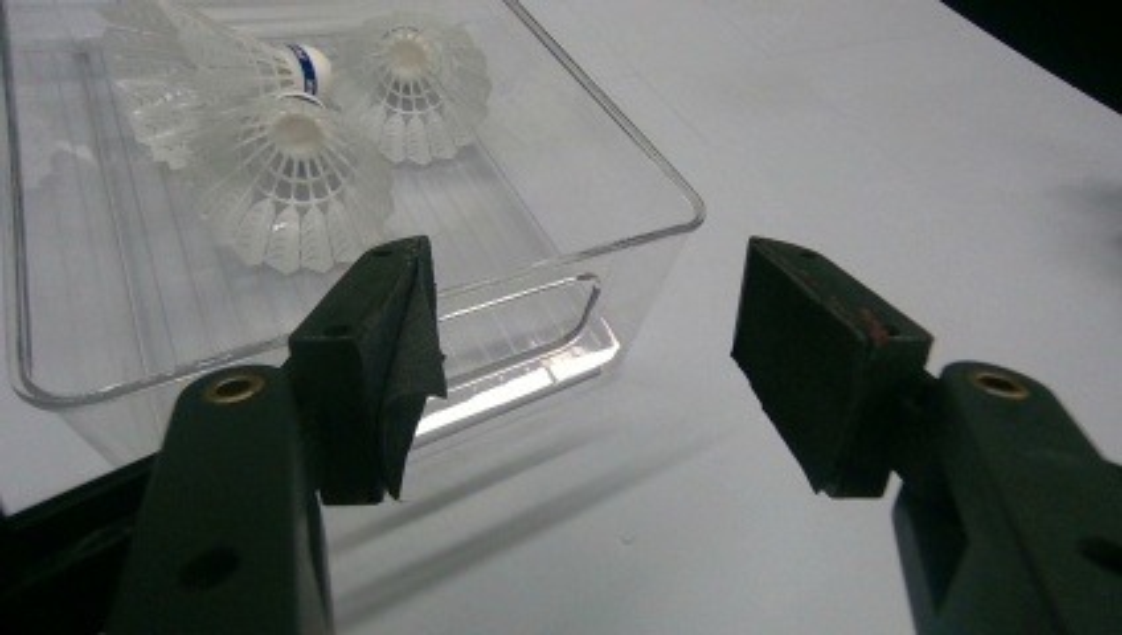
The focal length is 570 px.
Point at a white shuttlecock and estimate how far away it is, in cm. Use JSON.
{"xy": [289, 173], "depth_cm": 22.3}
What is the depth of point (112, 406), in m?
0.099
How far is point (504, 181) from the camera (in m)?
0.265
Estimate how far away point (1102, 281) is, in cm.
31.9
